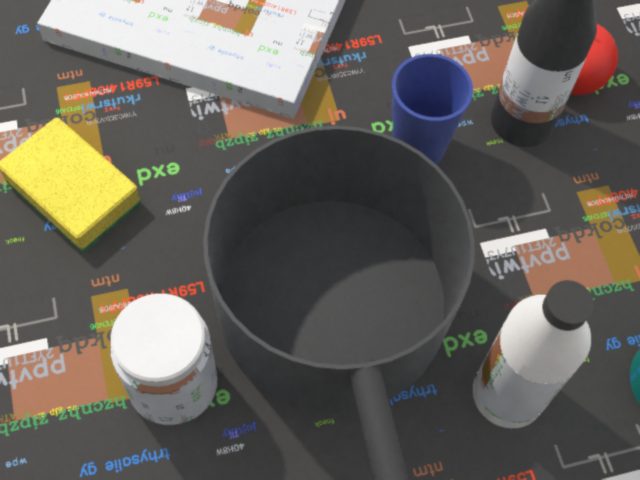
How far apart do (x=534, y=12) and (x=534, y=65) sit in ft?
0.148

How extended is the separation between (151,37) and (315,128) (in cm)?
23.3

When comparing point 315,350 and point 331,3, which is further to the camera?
point 331,3

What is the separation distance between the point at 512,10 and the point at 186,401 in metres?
0.515

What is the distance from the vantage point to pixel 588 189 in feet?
2.868

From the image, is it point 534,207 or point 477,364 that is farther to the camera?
point 534,207

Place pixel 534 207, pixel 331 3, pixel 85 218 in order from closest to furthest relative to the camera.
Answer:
pixel 85 218, pixel 534 207, pixel 331 3

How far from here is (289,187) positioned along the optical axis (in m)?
0.819

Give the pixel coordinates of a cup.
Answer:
(429,97)

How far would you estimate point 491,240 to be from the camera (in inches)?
33.37

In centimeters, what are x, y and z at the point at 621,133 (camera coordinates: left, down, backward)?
(-28.1, -9.9, -90.2)

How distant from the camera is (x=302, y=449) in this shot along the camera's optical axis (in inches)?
29.89

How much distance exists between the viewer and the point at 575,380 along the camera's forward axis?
792 millimetres

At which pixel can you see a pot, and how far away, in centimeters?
(338, 272), 82.4 centimeters

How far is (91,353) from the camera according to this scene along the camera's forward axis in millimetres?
789

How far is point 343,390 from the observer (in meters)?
0.717

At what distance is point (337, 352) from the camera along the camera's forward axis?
792 millimetres

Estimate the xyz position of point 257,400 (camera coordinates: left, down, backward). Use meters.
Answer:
(0.050, 0.128, -0.776)

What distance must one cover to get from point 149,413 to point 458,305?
248 millimetres
